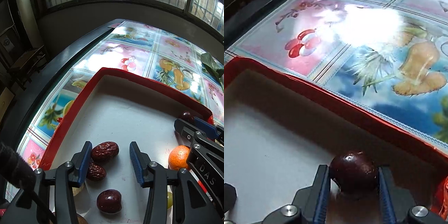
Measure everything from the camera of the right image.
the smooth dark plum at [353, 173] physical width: 2.7 cm
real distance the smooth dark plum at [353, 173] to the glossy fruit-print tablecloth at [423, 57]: 12.4 cm
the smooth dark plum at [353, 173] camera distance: 10.9 cm
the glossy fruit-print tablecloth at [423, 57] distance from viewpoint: 17.7 cm
